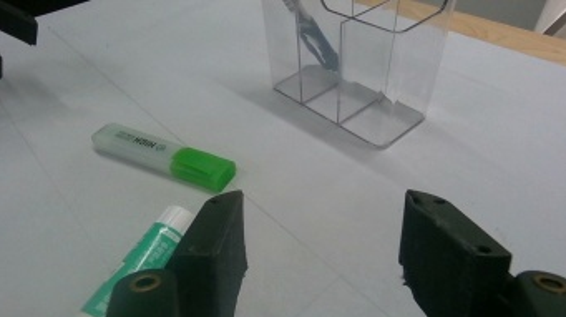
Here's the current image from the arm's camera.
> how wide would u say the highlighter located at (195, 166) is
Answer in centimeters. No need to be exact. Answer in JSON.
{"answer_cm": 2}
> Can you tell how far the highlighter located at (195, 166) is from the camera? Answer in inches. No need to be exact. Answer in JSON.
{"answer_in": 10}
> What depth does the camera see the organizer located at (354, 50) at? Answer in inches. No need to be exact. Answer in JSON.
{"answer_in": 9}
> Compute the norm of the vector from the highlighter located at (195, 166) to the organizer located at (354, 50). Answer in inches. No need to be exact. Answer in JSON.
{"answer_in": 5}
